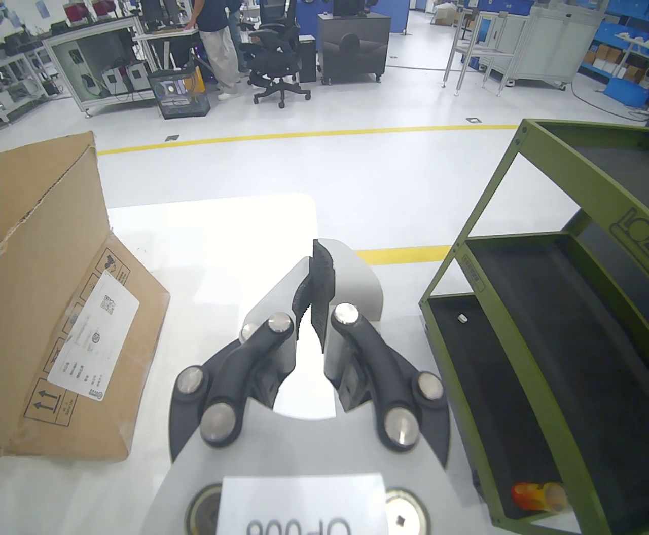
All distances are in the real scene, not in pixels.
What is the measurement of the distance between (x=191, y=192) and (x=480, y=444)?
191.0 centimetres

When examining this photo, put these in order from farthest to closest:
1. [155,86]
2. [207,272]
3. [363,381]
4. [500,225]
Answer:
[155,86]
[500,225]
[207,272]
[363,381]

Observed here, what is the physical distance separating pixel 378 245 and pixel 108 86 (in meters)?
3.488

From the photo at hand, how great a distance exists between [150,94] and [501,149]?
139.99 inches

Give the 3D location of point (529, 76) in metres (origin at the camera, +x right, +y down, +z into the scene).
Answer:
(2.535, -2.117, 2.499)

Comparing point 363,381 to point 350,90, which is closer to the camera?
point 363,381

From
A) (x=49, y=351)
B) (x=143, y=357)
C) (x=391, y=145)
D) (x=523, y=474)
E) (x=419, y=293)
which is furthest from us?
(x=391, y=145)

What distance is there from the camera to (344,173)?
5.579ft

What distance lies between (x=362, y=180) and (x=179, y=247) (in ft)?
4.568

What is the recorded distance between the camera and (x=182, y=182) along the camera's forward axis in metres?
1.742

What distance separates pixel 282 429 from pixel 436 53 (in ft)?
16.936

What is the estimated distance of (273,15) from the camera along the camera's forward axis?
8.305 ft

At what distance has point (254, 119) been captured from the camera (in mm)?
2326

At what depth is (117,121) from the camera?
2.554m

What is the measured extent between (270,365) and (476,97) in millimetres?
3470

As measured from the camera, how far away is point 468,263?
24.50 inches

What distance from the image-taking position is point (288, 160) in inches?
72.45

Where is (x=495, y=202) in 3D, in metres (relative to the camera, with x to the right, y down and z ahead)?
(1.131, -0.349, 1.430)

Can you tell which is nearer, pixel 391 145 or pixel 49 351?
pixel 49 351

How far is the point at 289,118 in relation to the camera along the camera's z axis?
7.526 ft

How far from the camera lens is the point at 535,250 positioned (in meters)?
0.651

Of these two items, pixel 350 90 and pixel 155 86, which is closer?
pixel 155 86

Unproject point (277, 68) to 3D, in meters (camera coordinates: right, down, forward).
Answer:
(-0.350, -1.955, 2.415)
